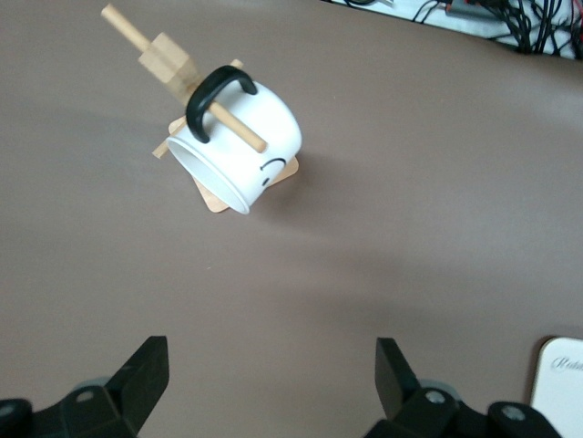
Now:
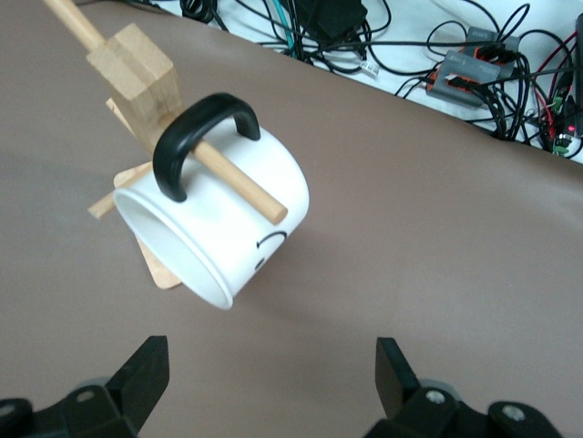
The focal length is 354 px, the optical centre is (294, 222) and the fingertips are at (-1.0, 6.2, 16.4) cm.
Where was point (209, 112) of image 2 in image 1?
[217, 81]
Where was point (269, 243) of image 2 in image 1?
[270, 166]
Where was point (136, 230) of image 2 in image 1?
[186, 166]
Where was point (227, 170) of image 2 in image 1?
[229, 120]
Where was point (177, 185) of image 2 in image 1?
[202, 132]
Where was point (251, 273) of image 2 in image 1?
[261, 189]
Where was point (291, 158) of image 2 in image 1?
[282, 104]
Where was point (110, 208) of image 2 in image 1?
[166, 150]
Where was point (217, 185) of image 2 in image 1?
[227, 129]
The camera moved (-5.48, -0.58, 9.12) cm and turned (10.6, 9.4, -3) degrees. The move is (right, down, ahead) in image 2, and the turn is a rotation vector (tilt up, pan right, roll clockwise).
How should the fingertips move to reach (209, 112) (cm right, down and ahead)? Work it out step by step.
Match in image 1: (217, 81)
Lens distortion: small
With the camera's turn undone = (217, 81) rotated by (-10.6, -9.4, 3) degrees = (165, 143)
Shift in x = 165 - 209 = -44 px
Pixels from centre = 165 - 294 = -129 px
Depth = (focal length × move right - pixels from centre × move ahead) / shift = (354 × (-5.48) - (-129) × 9.12) / (-44) = (-1939.92 - (-1176.48)) / (-44) = -763.44 / (-44) = 17.4 cm
Right of the camera = (x - centre x) × depth / focal length = (209 - 294) × 17.4 / 354 = -4.2 cm
Down from the camera = (y - centre y) × depth / focal length = (112 - 222) × 17.4 / 354 = -5.4 cm
From the fingertips = (right, down, depth) - fingertips = (-4.2, -5.4, 17.4) - (-1.0, 6.2, 16.4) = (-3.2, -11.6, 1.0) cm
Is that point where the fingertips would close? no
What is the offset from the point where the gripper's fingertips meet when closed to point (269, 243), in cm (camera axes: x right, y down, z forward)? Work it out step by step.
Match in image 1: (270, 166)
Lens distortion: small
With the camera's turn undone = (270, 166) rotated by (-10.6, -9.4, 3) degrees = (212, 229)
Shift in x = 212 - 269 = -57 px
Pixels from centre = 212 - 294 = -82 px
Depth = (focal length × move right - pixels from centre × move ahead) / shift = (354 × (-5.48) - (-82) × 9.12) / (-57) = (-1939.92 - (-747.84)) / (-57) = -1192.08 / (-57) = 20.9 cm
Right of the camera = (x - centre x) × depth / focal length = (269 - 294) × 20.9 / 354 = -1.5 cm
Down from the camera = (y - centre y) × depth / focal length = (243 - 222) × 20.9 / 354 = 1.2 cm
From the fingertips = (right, down, depth) - fingertips = (-1.5, 1.2, 20.9) - (-1.0, 6.2, 16.4) = (-0.5, -5.0, 4.5) cm
Is that point where the fingertips would close? no
